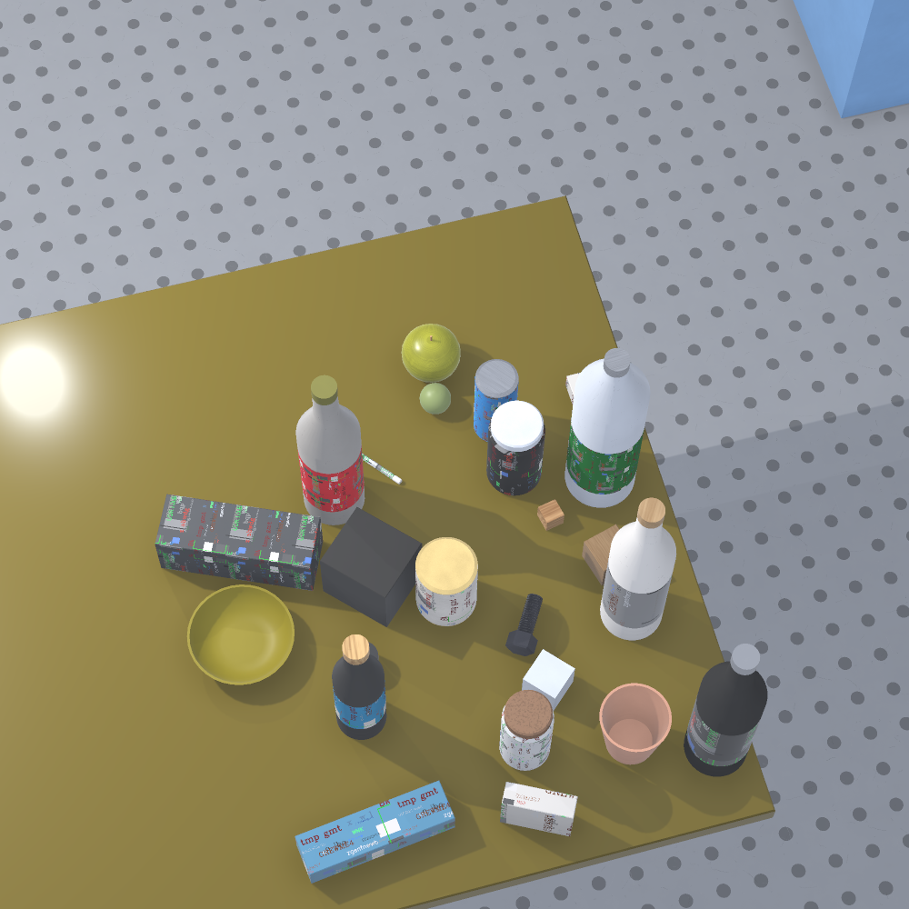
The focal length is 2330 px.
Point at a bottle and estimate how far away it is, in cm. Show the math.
Pixel: (359, 690)
Edges: (332, 689), (384, 685)
Span in the image = sqrt((384 - 332)^2 + (689 - 685)^2) = 52 px
Actual span: about 5.9 cm
Distance from the camera = focal length * actual span / span in the image = 2330 * 5.9 / 52 = 264.4 cm
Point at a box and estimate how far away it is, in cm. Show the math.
Pixel: (538, 808)
Edges: (502, 801), (573, 816)
Span in the image = sqrt((573 - 502)^2 + (816 - 801)^2) = 73 px
Actual span: about 8.3 cm
Distance from the camera = focal length * actual span / span in the image = 2330 * 8.3 / 73 = 264.9 cm
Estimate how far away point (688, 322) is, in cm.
372.6
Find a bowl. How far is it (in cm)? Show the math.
Pixel: (240, 634)
Edges: (187, 634), (294, 634)
Span in the image = 294 - 187 = 107 px
Actual span: about 12.8 cm
Distance from the camera = focal length * actual span / span in the image = 2330 * 12.8 / 107 = 278.7 cm
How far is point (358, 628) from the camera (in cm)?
282.9
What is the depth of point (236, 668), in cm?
280.1
